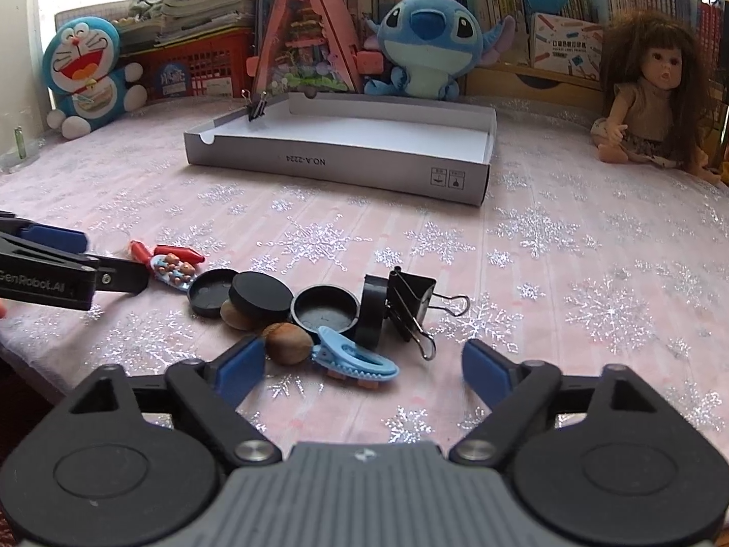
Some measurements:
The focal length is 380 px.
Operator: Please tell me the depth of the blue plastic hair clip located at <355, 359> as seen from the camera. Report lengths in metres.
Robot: The blue plastic hair clip located at <355, 359> lies at roughly 0.153 metres from the camera.
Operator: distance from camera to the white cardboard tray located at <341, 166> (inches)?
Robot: The depth of the white cardboard tray located at <341, 166> is 12.1 inches.
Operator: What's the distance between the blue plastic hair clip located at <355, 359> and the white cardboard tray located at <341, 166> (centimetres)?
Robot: The white cardboard tray located at <341, 166> lies at a distance from the blue plastic hair clip located at <355, 359> of about 19.3 centimetres.
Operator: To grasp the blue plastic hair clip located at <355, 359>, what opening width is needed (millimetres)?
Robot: Width-wise, the blue plastic hair clip located at <355, 359> comes in at 15 millimetres.
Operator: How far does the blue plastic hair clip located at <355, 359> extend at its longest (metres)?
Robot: The span of the blue plastic hair clip located at <355, 359> along its longest direction is 0.034 metres.
